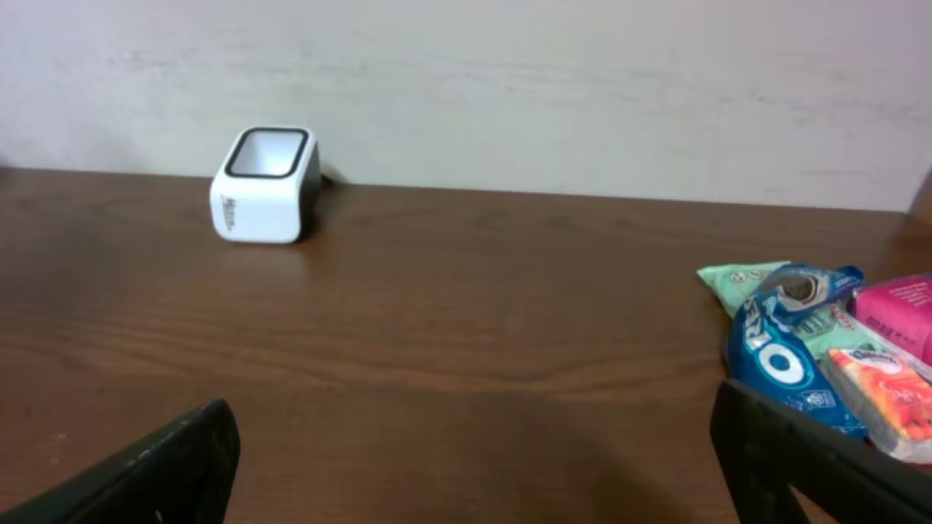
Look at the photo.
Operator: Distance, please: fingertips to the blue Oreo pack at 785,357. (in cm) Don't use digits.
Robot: thirty centimetres
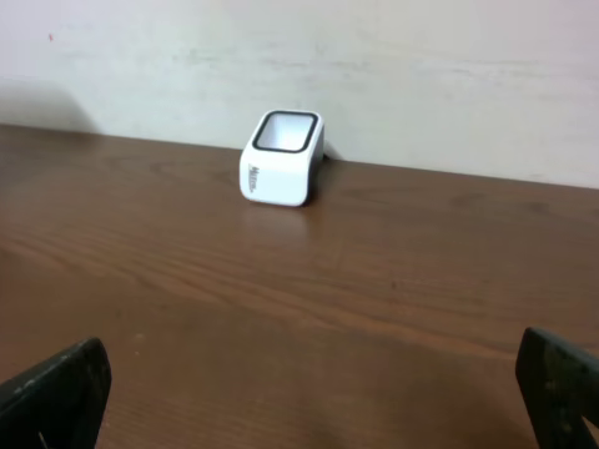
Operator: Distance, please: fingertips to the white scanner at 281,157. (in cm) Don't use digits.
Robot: forty centimetres
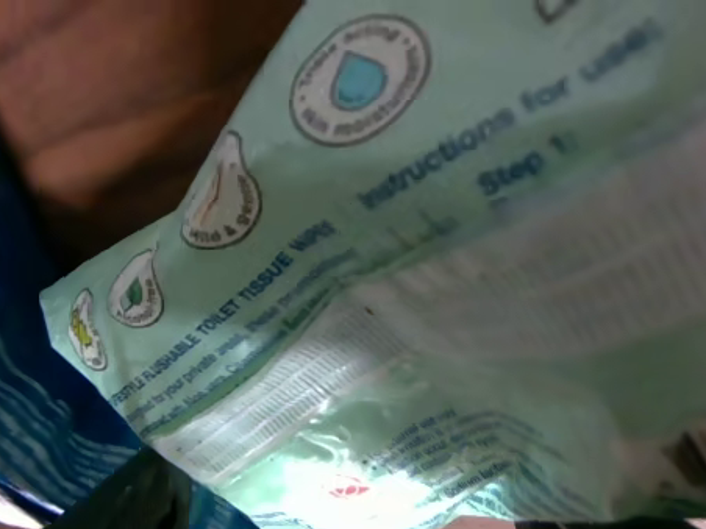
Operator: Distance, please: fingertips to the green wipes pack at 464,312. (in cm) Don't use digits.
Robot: five centimetres
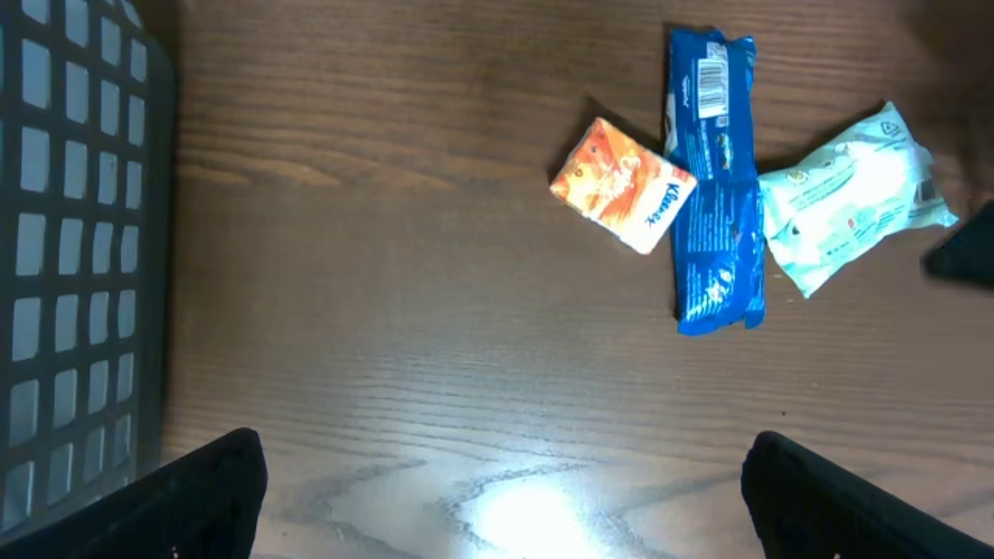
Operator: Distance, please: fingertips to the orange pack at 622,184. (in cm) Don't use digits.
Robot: twenty-three centimetres
